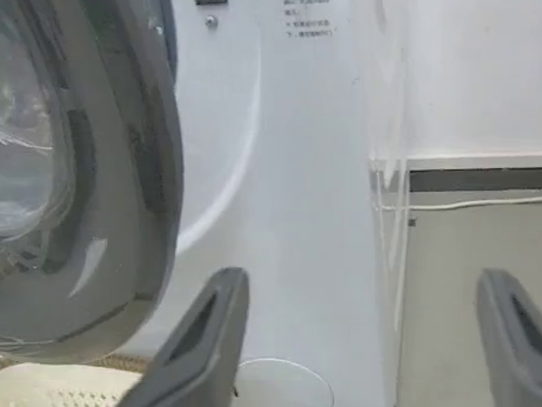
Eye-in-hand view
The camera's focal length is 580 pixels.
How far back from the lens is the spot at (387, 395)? 22.1 inches
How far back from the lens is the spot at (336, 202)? 17.4 inches
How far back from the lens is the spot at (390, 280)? 22.2 inches
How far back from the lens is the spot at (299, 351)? 21.4 inches
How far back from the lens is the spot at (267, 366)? 22.3 inches
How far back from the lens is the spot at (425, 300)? 31.3 inches
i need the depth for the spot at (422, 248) 35.2 inches
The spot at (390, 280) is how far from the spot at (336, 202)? 6.3 inches
